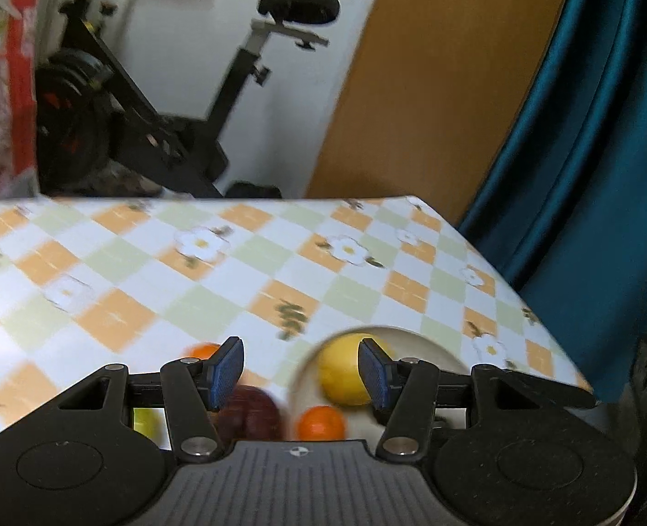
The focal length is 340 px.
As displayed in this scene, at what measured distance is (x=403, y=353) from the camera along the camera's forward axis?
0.308 m

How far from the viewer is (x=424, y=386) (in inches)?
3.41

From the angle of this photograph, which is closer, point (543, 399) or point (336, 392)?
point (543, 399)

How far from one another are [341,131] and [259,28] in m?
0.424

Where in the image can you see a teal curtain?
(590,137)

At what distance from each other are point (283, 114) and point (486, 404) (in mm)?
1201

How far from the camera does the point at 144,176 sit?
0.968 meters

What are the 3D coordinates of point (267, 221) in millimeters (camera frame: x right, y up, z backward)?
(-71, 53, -430)

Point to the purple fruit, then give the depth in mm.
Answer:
(254, 412), 183 mm

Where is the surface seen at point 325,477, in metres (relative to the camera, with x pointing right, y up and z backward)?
(0.001, -0.038, -0.053)

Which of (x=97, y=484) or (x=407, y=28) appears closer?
(x=97, y=484)

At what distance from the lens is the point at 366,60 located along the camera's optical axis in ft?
1.605

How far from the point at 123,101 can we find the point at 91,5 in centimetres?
35.3

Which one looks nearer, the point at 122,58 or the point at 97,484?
the point at 97,484

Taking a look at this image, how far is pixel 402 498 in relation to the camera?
1.86 inches

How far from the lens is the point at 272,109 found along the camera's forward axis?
43.66 inches

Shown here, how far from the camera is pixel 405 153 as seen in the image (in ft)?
1.948

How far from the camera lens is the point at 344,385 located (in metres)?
0.236

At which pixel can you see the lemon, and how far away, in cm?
(343, 374), 23.6 cm

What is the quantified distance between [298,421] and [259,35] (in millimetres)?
859
